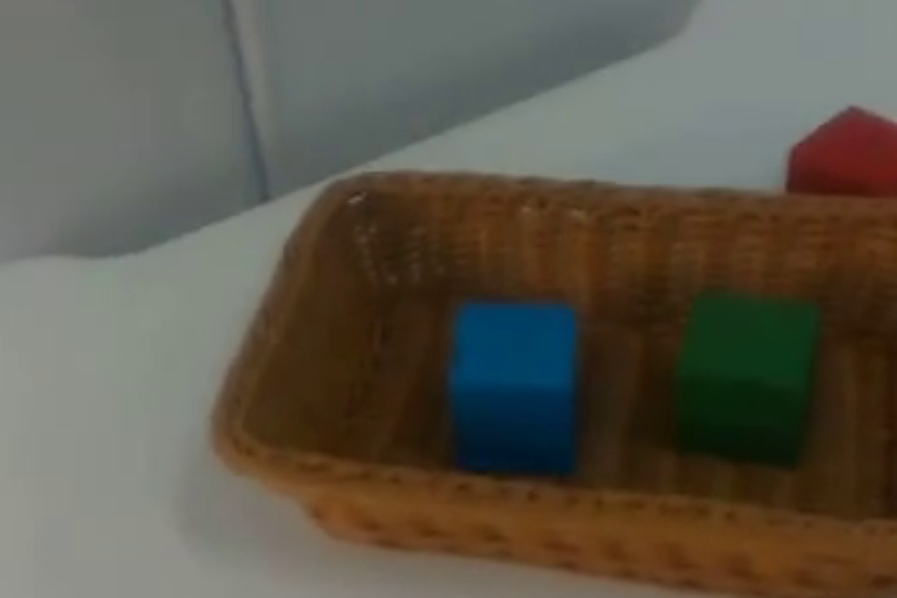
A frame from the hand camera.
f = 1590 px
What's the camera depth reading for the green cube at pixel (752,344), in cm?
Close to 62.0 centimeters.
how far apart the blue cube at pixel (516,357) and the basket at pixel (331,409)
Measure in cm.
9.3 centimeters or so.
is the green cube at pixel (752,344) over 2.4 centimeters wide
yep
